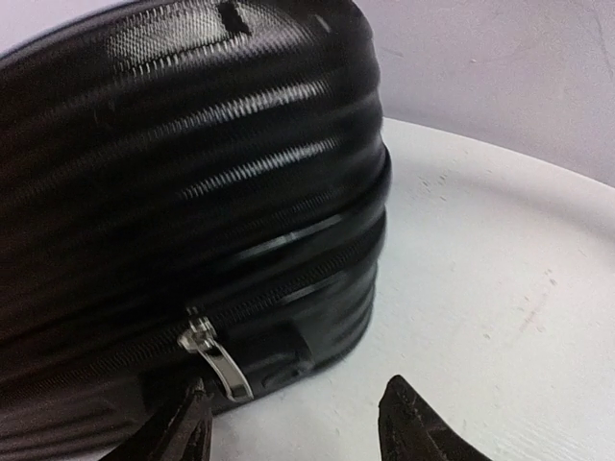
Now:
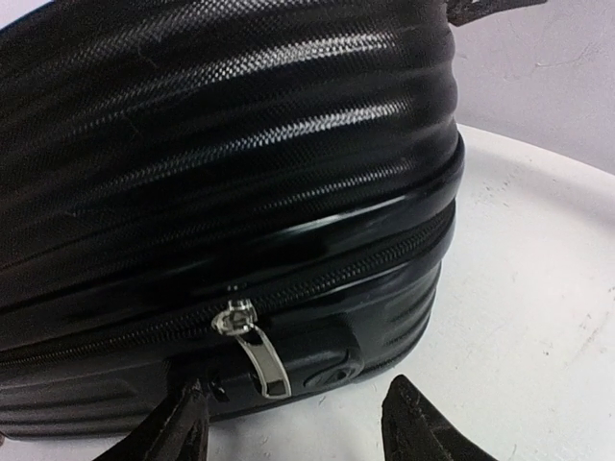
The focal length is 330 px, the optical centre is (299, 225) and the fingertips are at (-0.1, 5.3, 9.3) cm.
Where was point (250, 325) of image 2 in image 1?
[210, 339]
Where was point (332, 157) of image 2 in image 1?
[275, 190]
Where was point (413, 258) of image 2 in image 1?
[348, 267]
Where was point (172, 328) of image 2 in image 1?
[144, 350]
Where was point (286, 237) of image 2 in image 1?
[237, 261]
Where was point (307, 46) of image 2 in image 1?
[244, 102]
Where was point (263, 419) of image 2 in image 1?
[231, 420]
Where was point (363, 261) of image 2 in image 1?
[304, 275]
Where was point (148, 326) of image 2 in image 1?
[123, 349]
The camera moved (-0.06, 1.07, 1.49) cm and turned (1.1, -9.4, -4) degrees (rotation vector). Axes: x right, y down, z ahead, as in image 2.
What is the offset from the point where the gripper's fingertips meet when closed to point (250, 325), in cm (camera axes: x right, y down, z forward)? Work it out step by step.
Same point in image 1: (210, 339)
Lens distortion: too large to triangulate
Depth by eye ≈ 10.3 cm
Right of the camera = (x − centre x) × depth ÷ focal length = (250 − 299) × 10.3 ÷ 330 = -1.5 cm
Down from the camera = (y − centre y) × depth ÷ focal length = (325 − 225) × 10.3 ÷ 330 = 3.1 cm
From the fingertips = (right, down, depth) − fingertips = (-1.5, 3.1, 10.3) − (-0.1, 5.3, 9.3) = (-1.4, -2.2, 1.0) cm
Is that point where the fingertips would close? no
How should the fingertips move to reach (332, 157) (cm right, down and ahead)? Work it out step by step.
Same point in image 1: (275, 190)
Lens distortion: small
With the camera's turn undone = (275, 190) rotated by (-1.1, 9.4, 4) degrees = (332, 197)
Shift in y = 197 − 157 = 40 px
Pixels from centre = 197 − 225 = -28 px
Depth = (focal length × move down − pixels from centre × move ahead) ÷ shift = (330 × 1.07 − (-28) × 1.49) ÷ 40 = (353.1 − (-41.72)) ÷ 40 = 394.82 ÷ 40 = 9.9 cm
Right of the camera = (x − centre x) × depth ÷ focal length = (332 − 299) × 9.9 ÷ 330 = 1.0 cm
Down from the camera = (y − centre y) × depth ÷ focal length = (157 − 225) × 9.9 ÷ 330 = -2.0 cm
From the fingertips = (right, down, depth) − fingertips = (1.0, -2.0, 9.9) − (-0.1, 5.3, 9.3) = (1.1, -7.3, 0.6) cm
Is that point where the fingertips would close? no
